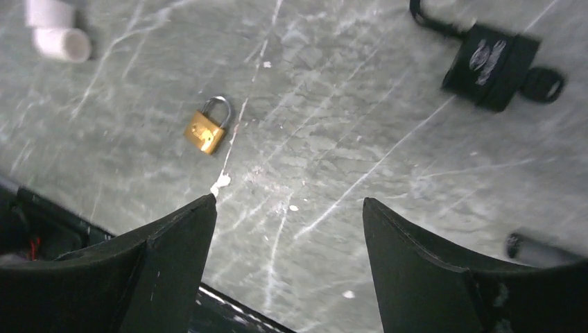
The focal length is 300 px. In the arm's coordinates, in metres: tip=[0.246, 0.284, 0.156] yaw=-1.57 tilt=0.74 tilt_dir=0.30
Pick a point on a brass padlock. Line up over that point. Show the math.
Brass padlock: pixel (204, 133)
Spot straight below the gripper: (334, 160)
Error right in the image ≈ -0.128 m
Error up in the image ≈ 0.024 m
Image right, in the arm's axes = (cos(yaw), sin(yaw)) = (cos(-1.57), sin(-1.57)) = (0.001, -1.000)
Image up, in the arm's axes = (-sin(yaw), cos(yaw)) = (1.000, 0.001)
Move = error right * image right + error up * image up = -0.128 * (0.001, -1.000) + 0.024 * (1.000, 0.001) = (0.024, 0.128) m
Target = tip + move = (0.246, 0.284) + (0.024, 0.128) = (0.270, 0.412) m
Distance to move = sqrt(0.024^2 + 0.128^2) = 0.130 m
Already lined up (within 0.02 m)? 0.130 >= 0.02, so no
